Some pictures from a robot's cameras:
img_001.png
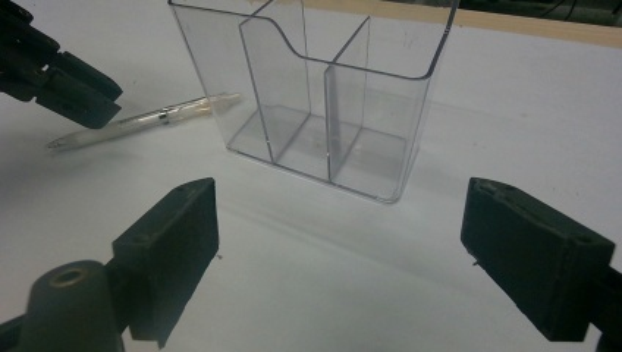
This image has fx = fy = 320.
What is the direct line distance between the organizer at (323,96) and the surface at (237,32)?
About 4.9 cm, straight-line.
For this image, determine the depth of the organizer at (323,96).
About 15.0 cm from the camera.
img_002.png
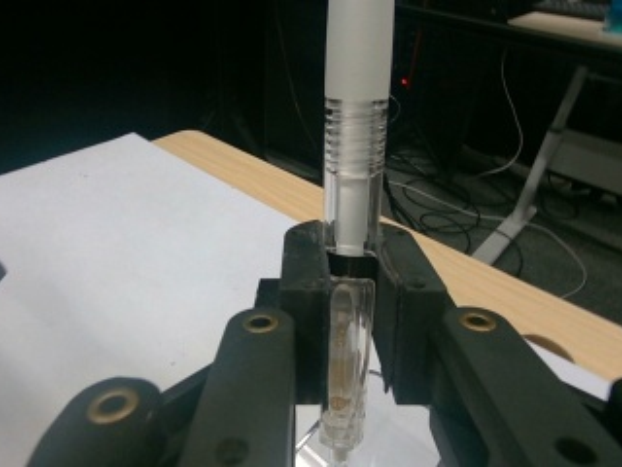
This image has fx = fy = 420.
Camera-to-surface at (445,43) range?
Somewhere near 166.2 cm.
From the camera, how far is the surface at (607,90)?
I'd estimate 130.7 cm.
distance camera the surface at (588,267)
I'd say 139.0 cm.
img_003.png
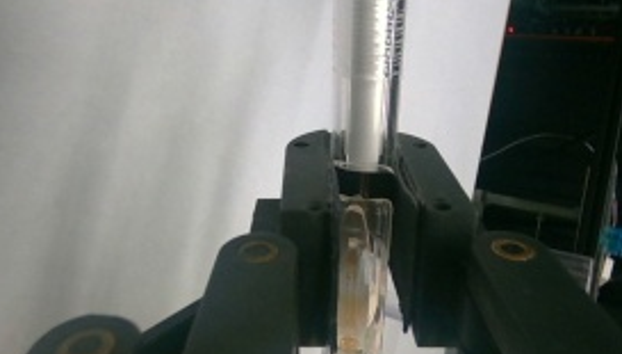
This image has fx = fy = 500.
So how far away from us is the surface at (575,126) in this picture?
174.3 cm, roughly.
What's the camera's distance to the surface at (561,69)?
Looks like 178.8 cm.
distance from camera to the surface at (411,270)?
7.9 cm.
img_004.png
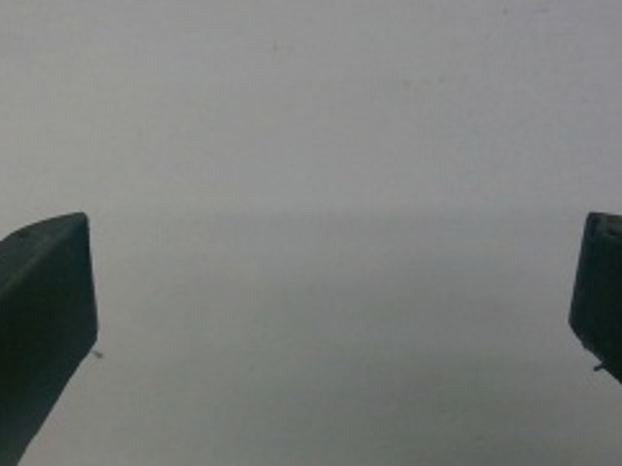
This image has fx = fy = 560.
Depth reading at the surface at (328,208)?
Its depth is about 17.3 cm.
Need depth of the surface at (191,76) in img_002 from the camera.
Maybe 130.5 cm.
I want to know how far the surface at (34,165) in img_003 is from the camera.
It's 10.5 cm away.
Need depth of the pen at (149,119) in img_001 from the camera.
24.8 cm.
